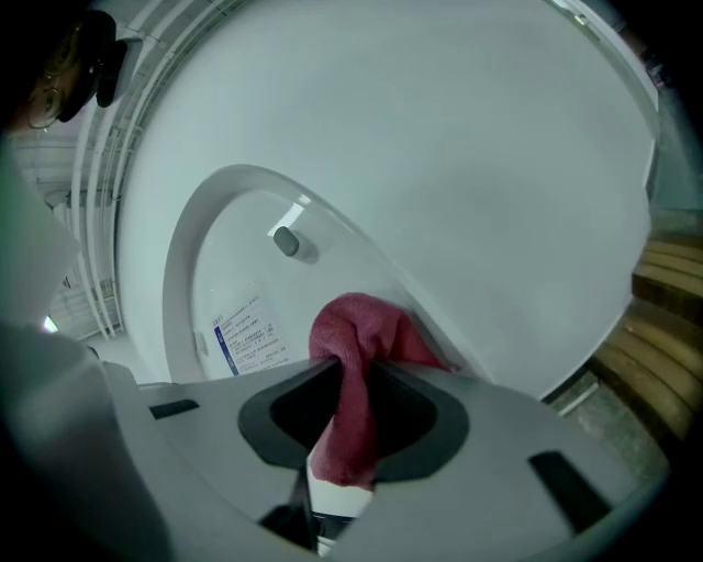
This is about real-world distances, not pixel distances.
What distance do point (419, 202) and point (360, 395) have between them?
17.2 cm

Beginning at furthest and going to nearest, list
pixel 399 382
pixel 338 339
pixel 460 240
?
pixel 460 240 > pixel 338 339 > pixel 399 382

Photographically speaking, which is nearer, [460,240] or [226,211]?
[460,240]

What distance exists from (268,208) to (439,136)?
0.22m

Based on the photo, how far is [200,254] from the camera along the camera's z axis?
22.2 cm

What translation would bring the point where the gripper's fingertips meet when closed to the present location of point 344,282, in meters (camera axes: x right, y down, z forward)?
(-0.001, -0.050, 0.039)

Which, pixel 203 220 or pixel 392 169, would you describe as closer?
pixel 392 169

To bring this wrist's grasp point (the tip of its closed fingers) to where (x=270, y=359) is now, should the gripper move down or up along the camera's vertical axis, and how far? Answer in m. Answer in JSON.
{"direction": "down", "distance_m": 0.044}

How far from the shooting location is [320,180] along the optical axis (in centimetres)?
17.7

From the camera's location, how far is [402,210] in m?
0.15

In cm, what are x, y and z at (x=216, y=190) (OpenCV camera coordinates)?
(-19.9, -12.9, 18.5)

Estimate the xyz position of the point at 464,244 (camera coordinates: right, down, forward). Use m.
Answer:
(0.104, -0.033, 0.138)

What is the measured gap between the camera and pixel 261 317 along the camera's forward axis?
17.8 cm

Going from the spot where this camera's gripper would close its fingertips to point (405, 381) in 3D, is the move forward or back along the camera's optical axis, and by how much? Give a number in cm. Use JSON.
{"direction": "back", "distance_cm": 3.5}

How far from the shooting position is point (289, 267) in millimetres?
163

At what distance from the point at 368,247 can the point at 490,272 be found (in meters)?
0.12

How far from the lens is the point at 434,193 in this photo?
146 millimetres

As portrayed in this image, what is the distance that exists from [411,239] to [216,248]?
0.27 meters

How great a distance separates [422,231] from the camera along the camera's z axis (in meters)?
0.15

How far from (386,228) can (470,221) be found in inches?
3.34

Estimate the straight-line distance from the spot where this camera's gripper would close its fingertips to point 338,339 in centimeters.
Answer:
1.2

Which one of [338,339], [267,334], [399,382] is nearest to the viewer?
[399,382]

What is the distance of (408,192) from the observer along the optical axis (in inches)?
5.99

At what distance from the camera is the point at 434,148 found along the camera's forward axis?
14.9cm

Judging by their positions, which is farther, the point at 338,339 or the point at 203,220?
the point at 203,220

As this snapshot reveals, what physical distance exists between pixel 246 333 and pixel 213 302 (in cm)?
8.7

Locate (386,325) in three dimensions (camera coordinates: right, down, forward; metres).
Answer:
(0.022, 0.032, 0.109)
